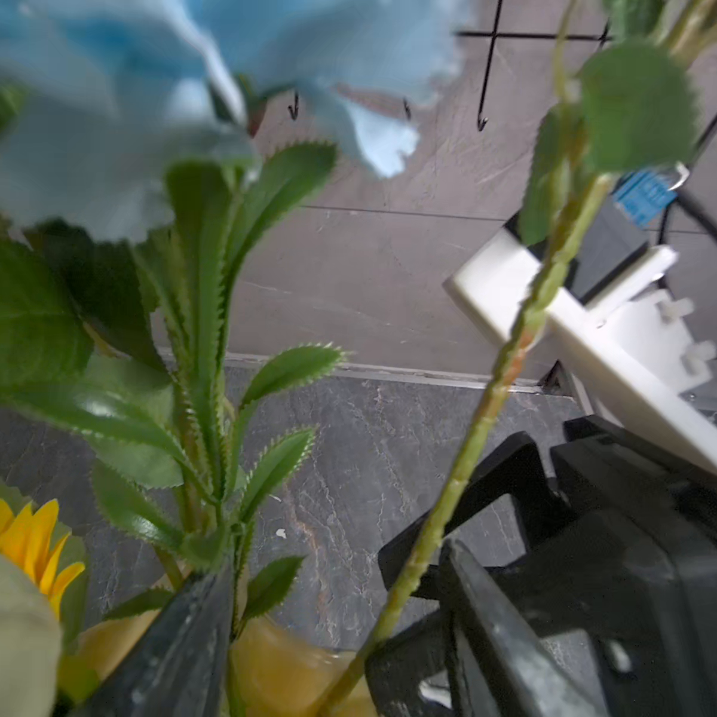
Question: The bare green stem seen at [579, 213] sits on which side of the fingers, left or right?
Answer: Right.

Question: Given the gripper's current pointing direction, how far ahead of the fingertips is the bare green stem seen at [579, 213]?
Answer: 0.9 in.

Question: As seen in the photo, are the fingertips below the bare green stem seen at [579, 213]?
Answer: Yes.

